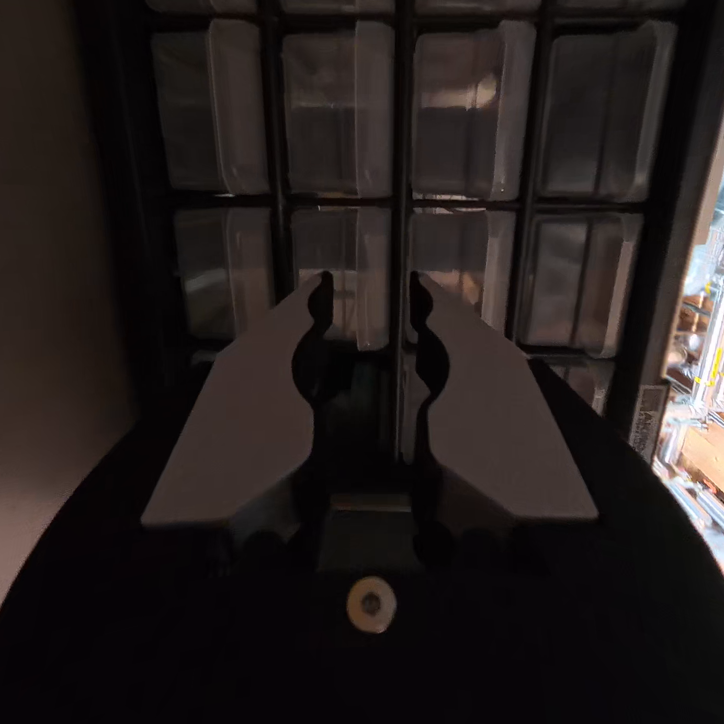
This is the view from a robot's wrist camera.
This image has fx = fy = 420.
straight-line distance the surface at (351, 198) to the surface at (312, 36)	5 cm
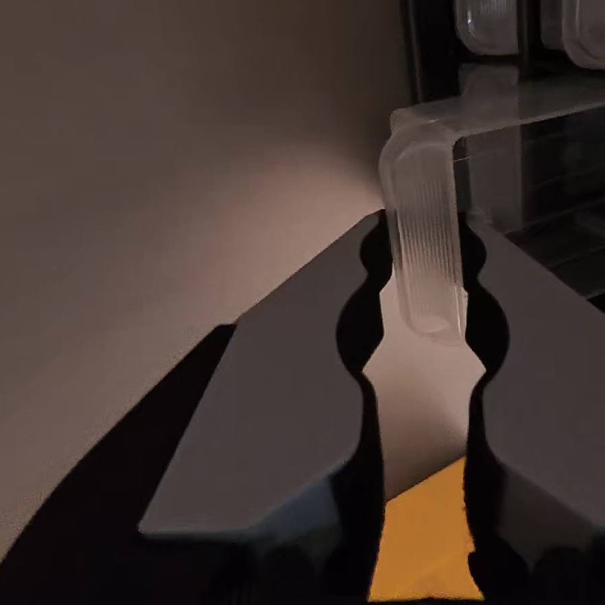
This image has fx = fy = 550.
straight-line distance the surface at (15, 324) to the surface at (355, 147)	13 cm
